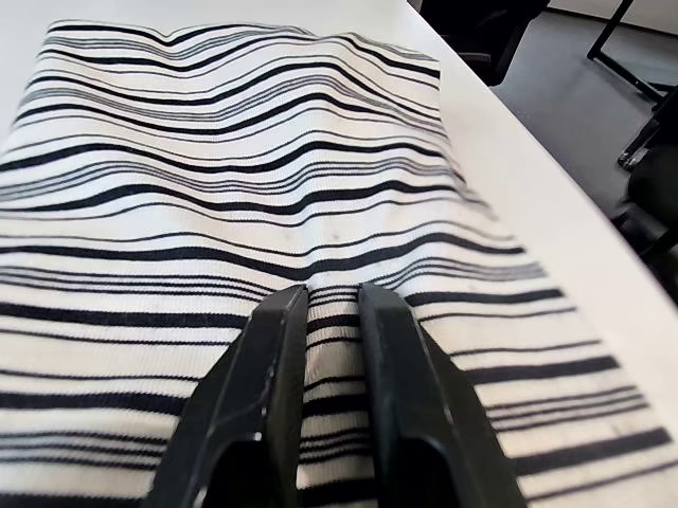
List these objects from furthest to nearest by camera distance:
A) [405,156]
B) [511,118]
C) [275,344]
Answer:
[511,118], [405,156], [275,344]

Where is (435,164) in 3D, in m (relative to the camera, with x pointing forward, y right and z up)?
(0.137, 0.042, 0.046)

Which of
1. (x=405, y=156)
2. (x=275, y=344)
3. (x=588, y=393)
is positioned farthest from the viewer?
(x=405, y=156)

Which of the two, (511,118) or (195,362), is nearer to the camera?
(195,362)

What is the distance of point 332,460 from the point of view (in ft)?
0.247

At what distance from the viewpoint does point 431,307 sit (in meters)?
0.096

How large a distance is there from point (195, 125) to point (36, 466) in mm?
128

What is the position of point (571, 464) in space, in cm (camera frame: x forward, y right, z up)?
(7.7, 5.6, -4.6)

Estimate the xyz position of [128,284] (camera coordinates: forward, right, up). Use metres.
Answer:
(0.092, -0.060, -0.004)

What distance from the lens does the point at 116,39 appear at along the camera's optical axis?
15.6 centimetres

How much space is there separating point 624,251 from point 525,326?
83 millimetres

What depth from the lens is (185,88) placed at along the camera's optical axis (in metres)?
0.150

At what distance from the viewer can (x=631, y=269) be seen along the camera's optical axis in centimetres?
13.1

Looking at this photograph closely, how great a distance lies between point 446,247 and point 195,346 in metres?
0.084

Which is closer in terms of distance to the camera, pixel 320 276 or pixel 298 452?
pixel 298 452

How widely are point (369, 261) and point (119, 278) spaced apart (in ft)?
0.245

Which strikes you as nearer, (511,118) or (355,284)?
(355,284)

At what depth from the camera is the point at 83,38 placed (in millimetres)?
153

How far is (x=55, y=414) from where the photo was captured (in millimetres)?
69

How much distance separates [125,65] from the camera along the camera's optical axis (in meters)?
0.151

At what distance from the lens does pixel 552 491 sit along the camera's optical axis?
0.239 feet

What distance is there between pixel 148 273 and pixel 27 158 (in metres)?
0.064
